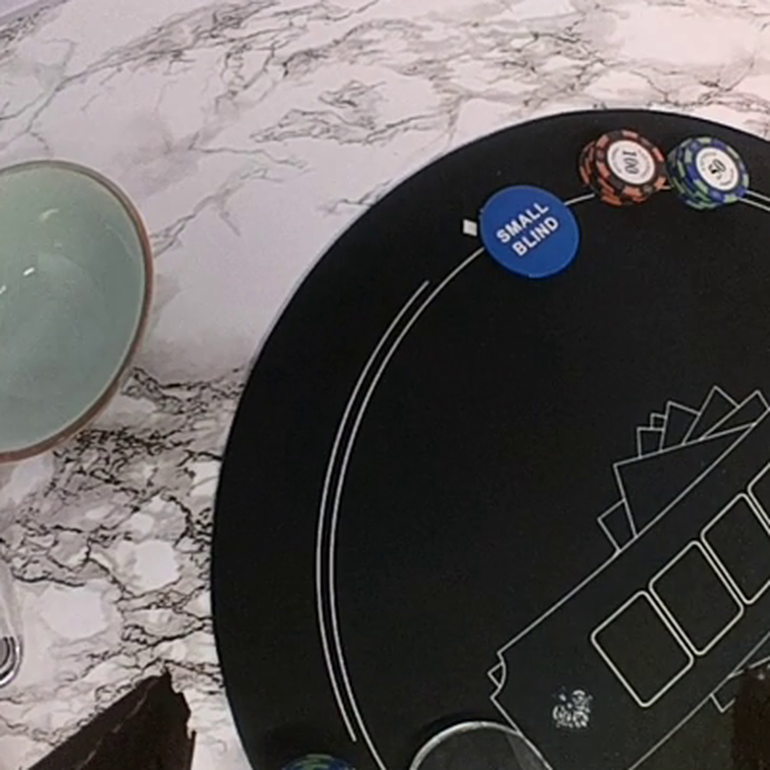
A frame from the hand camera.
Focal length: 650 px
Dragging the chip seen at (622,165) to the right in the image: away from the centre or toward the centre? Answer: Away from the centre
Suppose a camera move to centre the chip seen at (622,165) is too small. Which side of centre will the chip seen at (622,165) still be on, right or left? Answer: Right
